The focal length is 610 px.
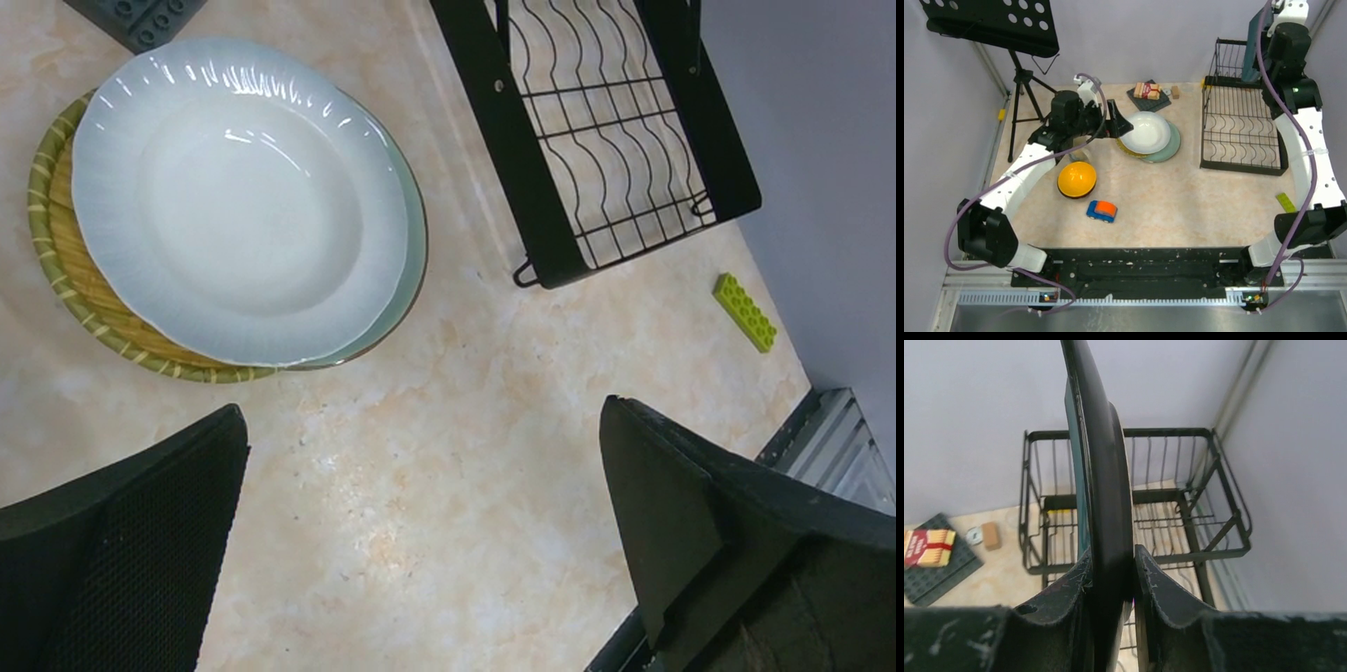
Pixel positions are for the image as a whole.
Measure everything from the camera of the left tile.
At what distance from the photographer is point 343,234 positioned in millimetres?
370

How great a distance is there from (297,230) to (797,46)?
58.8 centimetres

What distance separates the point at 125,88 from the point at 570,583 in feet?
1.451

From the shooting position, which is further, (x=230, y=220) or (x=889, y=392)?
(x=889, y=392)

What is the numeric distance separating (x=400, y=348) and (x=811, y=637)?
36.7 centimetres

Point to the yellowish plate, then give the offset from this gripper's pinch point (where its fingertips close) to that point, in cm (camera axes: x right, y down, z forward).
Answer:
(65,260), offset (-18.2, -5.7, 13.8)

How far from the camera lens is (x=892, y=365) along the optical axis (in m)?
0.714

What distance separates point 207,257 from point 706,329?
0.498 meters

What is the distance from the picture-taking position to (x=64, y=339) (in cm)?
31.6

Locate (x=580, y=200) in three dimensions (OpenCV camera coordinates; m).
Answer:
(0.117, -0.121, 0.543)

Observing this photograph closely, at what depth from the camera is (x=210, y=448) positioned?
0.121m

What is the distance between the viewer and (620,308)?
56.4 cm

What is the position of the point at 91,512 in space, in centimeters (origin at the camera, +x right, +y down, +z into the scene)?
(-4.9, 2.4, 8.0)

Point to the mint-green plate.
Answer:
(411,251)

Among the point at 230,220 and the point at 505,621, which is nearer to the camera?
the point at 230,220

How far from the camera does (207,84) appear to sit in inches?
12.69

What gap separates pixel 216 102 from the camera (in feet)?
1.084

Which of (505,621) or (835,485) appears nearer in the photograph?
(505,621)

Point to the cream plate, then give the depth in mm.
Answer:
[241, 197], 350 mm

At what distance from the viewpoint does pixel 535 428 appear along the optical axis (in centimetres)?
48.1
